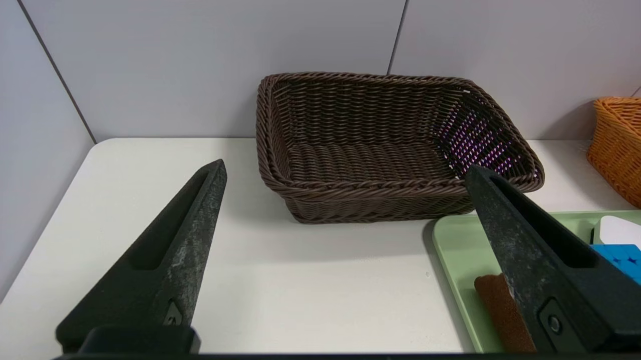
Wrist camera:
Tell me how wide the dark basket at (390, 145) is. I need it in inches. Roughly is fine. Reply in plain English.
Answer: My estimate is 8 in.
